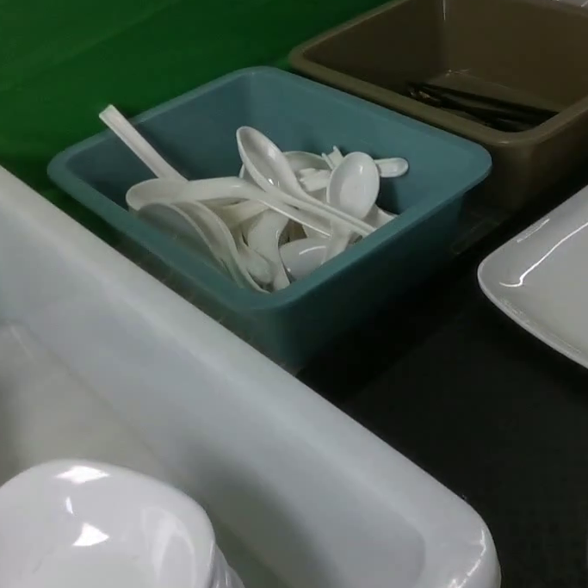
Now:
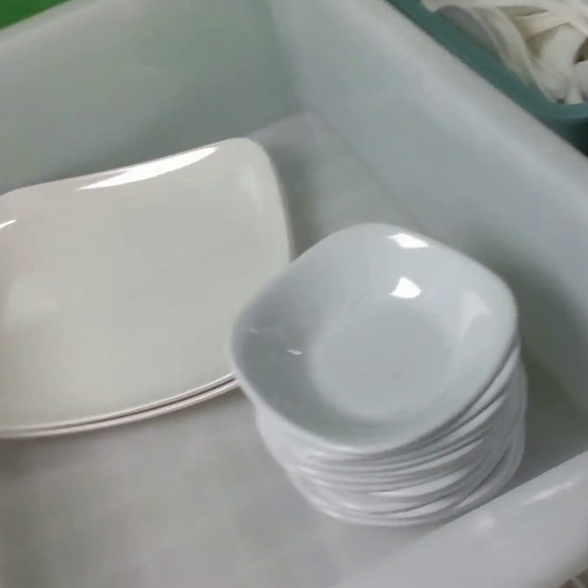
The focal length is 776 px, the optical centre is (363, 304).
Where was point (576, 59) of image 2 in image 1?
[281, 242]
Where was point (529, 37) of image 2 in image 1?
[236, 225]
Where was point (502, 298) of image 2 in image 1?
[198, 523]
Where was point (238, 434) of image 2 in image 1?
out of view
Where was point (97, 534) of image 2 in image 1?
out of view
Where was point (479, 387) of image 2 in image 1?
out of view
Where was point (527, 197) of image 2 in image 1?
[217, 403]
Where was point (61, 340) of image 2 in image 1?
out of view
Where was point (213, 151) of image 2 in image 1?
out of view
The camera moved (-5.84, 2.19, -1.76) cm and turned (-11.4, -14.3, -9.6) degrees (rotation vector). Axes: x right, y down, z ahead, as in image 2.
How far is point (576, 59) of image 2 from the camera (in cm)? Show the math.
Match in image 1: (281, 242)
Lens distortion: small
Without the rotation = (281, 242) rotated by (11.4, 14.3, 9.6) degrees = (502, 84)
Shift in x = 502 − 576 = -74 px
Pixels from centre = 502 − 363 = 139 px
Depth = (focal length × move right − pixels from centre × move ahead) / shift = (776 × (-5.84) − 139 × (-1.76)) / (-74) = (-4531.84 − (-244.64)) / (-74) = -4287.2 / (-74) = 57.9 cm
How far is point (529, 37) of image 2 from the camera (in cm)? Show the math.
Match in image 1: (236, 225)
Lens distortion: small
Without the rotation = (236, 225) rotated by (11.4, 14.3, 9.6) degrees = (458, 60)
Shift in x = 458 − 529 = -71 px
Pixels from centre = 458 − 363 = 95 px
Depth = (focal length × move right − pixels from centre × move ahead) / shift = (776 × (-5.84) − 95 × (-1.76)) / (-71) = (-4531.84 − (-167.2)) / (-71) = -4364.64 / (-71) = 61.5 cm
